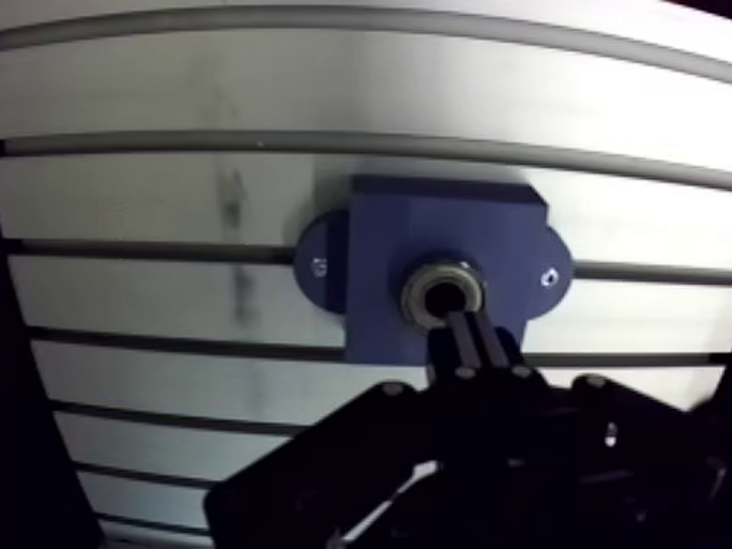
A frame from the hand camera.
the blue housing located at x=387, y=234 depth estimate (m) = 0.208
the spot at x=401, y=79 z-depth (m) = 0.206
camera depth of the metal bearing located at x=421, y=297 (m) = 0.211
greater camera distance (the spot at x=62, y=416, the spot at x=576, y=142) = spot at x=62, y=416
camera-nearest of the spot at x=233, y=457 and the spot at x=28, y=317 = spot at x=28, y=317
